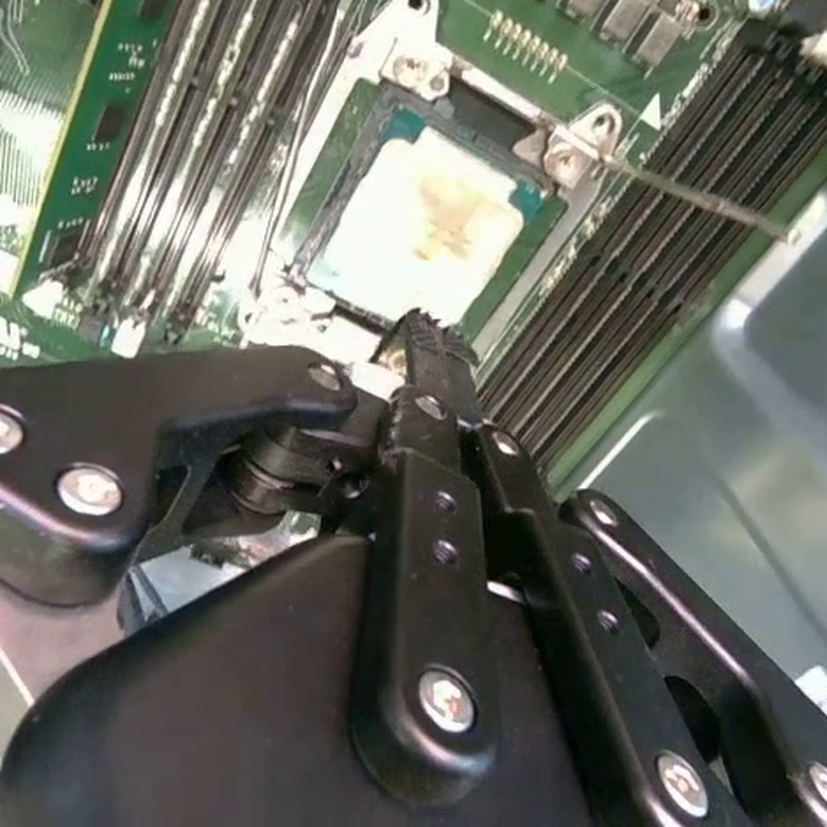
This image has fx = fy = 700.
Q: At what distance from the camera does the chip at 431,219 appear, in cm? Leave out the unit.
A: 18.4
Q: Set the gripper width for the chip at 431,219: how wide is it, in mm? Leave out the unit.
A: 44
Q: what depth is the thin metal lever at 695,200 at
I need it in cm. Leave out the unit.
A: 18.9
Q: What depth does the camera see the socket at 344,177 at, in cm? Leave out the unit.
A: 18.4
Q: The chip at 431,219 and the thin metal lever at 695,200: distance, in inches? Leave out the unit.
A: 2.9
